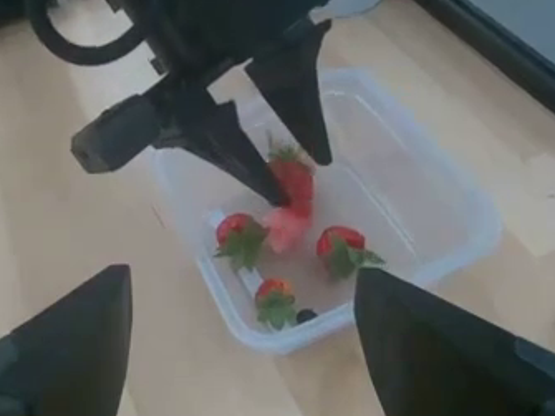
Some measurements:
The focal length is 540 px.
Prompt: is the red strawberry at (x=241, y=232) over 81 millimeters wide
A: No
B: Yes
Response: A

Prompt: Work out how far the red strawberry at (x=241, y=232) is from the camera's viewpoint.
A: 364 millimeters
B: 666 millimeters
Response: A

